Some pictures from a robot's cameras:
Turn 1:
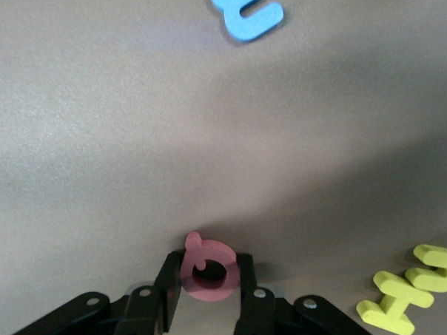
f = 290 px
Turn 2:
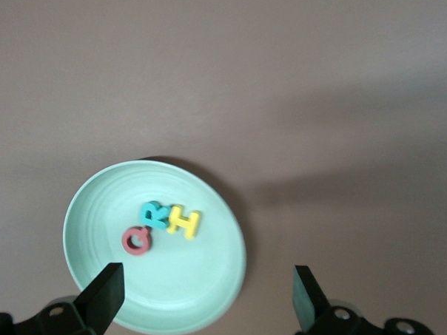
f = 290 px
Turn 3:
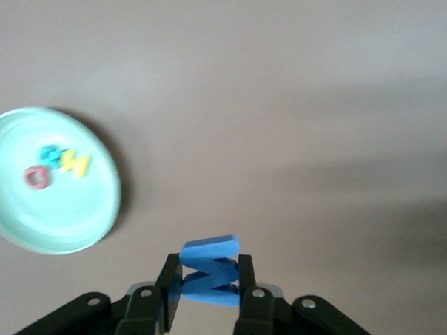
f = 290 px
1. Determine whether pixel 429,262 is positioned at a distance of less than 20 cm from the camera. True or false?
false
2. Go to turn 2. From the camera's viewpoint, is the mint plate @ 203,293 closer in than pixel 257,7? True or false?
false
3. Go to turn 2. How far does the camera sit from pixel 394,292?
~29.7 cm
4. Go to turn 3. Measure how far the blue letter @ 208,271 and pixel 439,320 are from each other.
~45.0 cm
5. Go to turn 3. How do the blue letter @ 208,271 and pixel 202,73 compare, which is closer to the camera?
the blue letter @ 208,271
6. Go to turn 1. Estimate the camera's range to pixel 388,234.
~15.3 cm
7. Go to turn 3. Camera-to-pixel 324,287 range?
~40.9 cm
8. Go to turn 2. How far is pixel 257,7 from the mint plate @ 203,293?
~30.1 cm
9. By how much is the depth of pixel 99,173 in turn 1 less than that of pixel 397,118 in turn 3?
19.5 cm
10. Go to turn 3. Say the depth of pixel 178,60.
~34.5 cm
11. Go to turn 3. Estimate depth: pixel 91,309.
~10.3 cm
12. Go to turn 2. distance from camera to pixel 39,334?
~9.5 cm
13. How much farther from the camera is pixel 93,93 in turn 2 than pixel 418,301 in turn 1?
15.3 cm
